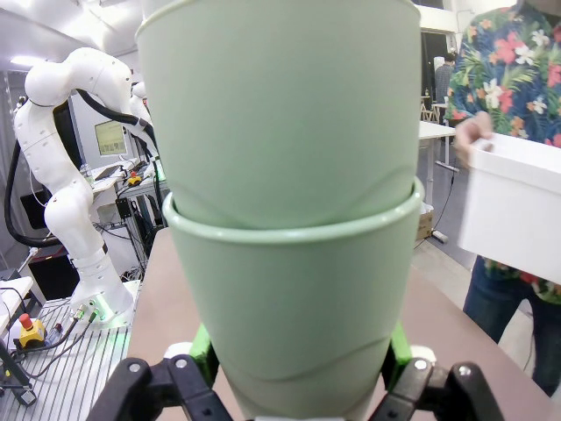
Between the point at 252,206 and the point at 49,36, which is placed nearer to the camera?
the point at 252,206

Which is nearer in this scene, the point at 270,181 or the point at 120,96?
the point at 270,181

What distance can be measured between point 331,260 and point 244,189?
0.02m

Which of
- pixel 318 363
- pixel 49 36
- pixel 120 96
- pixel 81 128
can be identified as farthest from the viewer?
pixel 81 128

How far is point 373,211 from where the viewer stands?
6.7cm

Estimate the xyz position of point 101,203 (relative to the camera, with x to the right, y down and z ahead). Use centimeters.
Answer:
(-143.4, -14.1, 224.4)

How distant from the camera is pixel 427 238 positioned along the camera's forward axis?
2.40m

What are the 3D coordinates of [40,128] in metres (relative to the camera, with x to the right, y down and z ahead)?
(-0.597, -0.229, 0.601)

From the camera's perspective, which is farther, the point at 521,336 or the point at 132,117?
the point at 521,336

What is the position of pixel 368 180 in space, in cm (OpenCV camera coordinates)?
(1.8, -0.8, 6.3)

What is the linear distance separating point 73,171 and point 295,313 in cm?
87.5

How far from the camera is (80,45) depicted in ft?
11.88

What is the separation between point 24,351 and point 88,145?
500.0 centimetres

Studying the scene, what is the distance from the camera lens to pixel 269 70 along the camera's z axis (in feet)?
0.17

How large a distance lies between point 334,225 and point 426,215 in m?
2.53

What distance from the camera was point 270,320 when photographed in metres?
0.07

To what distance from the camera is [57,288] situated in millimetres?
1856

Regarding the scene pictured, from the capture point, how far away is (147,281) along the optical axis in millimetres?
732

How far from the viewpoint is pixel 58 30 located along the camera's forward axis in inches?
108.68

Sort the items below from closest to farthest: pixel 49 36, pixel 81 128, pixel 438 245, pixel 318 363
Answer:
pixel 318 363, pixel 438 245, pixel 49 36, pixel 81 128

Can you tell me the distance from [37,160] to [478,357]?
1012 mm

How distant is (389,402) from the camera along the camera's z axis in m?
0.08

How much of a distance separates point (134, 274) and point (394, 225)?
8.519 ft
